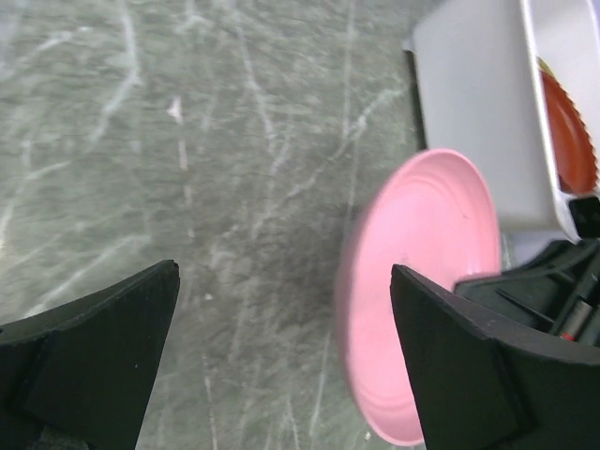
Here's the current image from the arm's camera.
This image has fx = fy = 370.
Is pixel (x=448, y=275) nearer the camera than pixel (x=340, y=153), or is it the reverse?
pixel (x=448, y=275)

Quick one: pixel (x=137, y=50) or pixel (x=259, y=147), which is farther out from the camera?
pixel (x=259, y=147)

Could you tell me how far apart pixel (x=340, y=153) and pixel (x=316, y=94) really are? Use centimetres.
about 7.1 cm

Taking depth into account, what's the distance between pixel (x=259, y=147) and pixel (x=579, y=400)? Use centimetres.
about 33.2 cm

